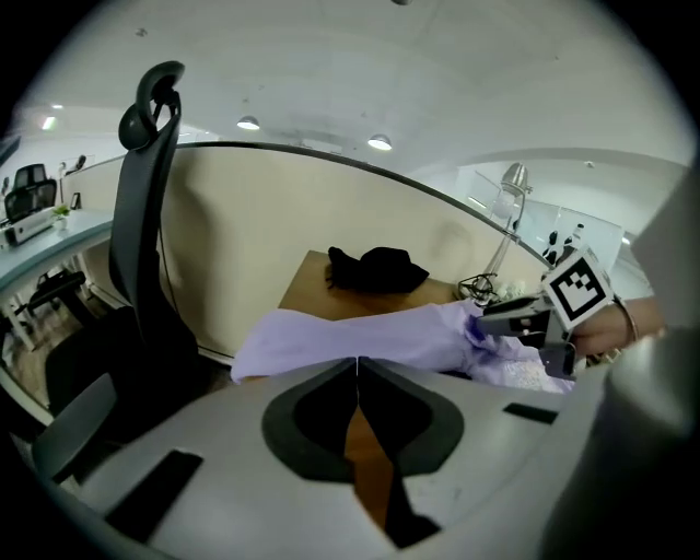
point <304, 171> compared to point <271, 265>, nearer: Point <304, 171>
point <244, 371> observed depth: 14.7 cm
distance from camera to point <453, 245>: 50.0 cm
